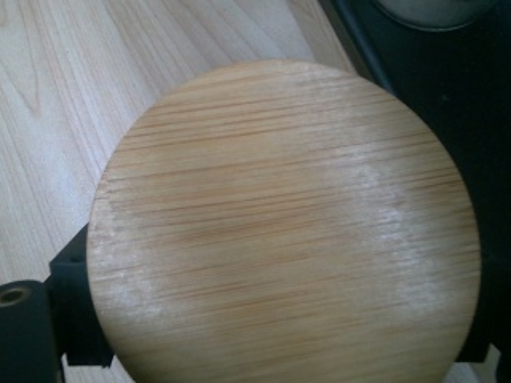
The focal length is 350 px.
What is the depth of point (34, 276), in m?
0.142
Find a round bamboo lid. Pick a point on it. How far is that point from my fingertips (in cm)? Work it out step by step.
Where the fingertips would meet: at (256, 211), depth ≈ 11.2 cm
Round bamboo lid: at (283, 222), depth ≈ 5.5 cm
Ahead = object depth - fingertip depth = 5.5 - 11.2 = -5.7 cm
Right of the fingertips ≈ 0.0 cm
Down from the fingertips ≈ -0.2 cm
Straight-line distance = √(ahead² + right² + down²) = √((-5.7)² + 0.0² + (-0.2)²) = 5.7 cm
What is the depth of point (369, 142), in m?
0.058
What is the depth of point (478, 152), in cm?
13.6
